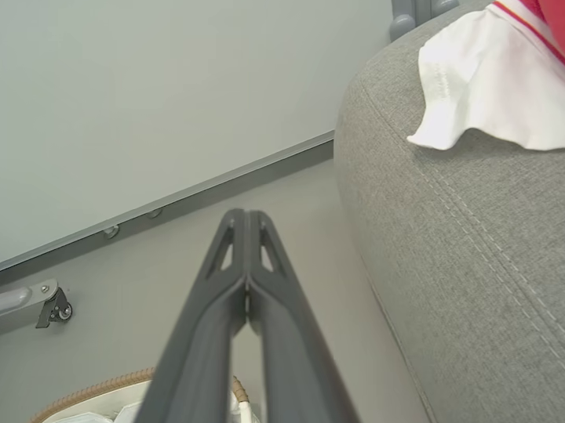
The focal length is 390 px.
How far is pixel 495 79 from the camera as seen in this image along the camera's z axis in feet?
0.796

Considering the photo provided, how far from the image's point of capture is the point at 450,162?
25.2 centimetres

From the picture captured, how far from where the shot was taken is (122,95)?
1.907ft

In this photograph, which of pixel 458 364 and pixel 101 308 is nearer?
pixel 458 364

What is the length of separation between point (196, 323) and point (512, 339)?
184mm

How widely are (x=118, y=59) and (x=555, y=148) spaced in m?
0.544

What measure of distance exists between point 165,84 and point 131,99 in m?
0.062

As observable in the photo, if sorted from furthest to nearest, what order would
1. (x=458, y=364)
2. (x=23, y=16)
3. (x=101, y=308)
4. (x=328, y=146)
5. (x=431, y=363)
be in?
(x=328, y=146) > (x=101, y=308) > (x=23, y=16) > (x=431, y=363) > (x=458, y=364)

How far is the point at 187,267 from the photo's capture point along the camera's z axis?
704mm

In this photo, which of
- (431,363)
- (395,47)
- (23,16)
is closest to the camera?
(431,363)

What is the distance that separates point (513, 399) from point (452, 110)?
167mm

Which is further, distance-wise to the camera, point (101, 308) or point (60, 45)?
point (101, 308)

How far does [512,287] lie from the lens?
0.203 m

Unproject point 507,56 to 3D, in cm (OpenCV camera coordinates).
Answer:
(14.0, -9.8, 25.3)

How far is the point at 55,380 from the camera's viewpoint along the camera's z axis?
0.623 m

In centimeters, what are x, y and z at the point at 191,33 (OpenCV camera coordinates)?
(-13.3, -26.5, 54.5)

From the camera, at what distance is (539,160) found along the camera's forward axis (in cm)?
21.9

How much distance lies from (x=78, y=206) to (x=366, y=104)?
0.598 metres

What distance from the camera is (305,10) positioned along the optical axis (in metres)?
0.564

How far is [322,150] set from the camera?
2.662 ft

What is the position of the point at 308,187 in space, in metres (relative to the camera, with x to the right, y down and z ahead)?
(0.047, -0.046, 0.748)

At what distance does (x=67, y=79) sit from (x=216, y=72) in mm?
231
